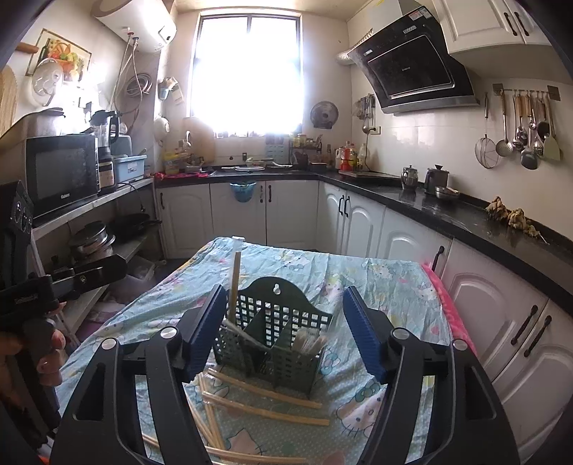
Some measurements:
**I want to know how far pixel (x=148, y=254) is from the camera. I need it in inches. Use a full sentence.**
Seen from the camera, pixel (x=148, y=254) lies at a depth of 57 inches.

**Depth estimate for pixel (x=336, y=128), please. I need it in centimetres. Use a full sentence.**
From where the picture was taken, pixel (x=336, y=128) is about 200 centimetres away.

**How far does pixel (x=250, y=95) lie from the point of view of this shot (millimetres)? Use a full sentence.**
Seen from the camera, pixel (x=250, y=95) lies at a depth of 1835 millimetres.

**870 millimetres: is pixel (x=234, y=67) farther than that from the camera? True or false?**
True

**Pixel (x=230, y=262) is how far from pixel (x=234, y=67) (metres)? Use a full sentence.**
A straight line from pixel (x=234, y=67) to pixel (x=230, y=262) would be 2.09 metres long.

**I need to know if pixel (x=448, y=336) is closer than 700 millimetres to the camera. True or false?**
True

